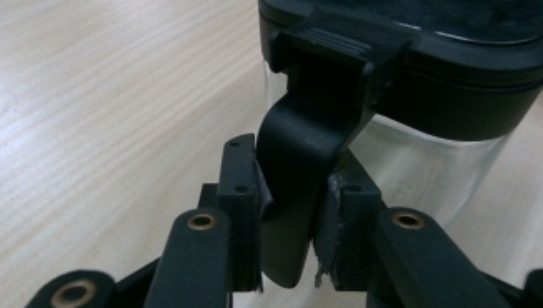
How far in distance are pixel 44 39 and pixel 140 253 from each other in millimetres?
185

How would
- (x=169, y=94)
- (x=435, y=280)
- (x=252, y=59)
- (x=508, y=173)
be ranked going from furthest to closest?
(x=252, y=59)
(x=169, y=94)
(x=508, y=173)
(x=435, y=280)

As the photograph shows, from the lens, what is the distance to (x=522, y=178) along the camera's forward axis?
164 millimetres

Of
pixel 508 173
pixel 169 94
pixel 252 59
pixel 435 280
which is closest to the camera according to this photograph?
pixel 435 280

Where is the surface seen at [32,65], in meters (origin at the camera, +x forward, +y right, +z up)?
(0.216, -0.150, 0.055)

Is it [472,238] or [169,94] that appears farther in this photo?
[169,94]

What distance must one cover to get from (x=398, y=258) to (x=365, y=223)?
1.3 centimetres

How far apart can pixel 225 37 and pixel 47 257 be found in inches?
6.43

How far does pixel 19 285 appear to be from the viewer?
0.132 m

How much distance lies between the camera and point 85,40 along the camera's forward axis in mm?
234

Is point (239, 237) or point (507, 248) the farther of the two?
point (507, 248)

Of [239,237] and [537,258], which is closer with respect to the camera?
[239,237]

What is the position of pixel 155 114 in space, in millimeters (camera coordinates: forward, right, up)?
(190, -62, 21)

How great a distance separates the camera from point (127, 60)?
8.66 inches

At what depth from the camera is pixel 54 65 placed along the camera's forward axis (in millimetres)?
217

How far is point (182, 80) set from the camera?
0.207 m

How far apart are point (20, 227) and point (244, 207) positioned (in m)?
0.126

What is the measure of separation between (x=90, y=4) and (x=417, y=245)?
29.2cm

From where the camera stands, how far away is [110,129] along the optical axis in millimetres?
183

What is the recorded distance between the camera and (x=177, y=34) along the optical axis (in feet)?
0.784

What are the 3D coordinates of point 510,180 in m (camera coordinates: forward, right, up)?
(0.163, 0.104, -0.012)

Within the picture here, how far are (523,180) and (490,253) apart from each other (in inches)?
1.69

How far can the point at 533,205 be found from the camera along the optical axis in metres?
0.155
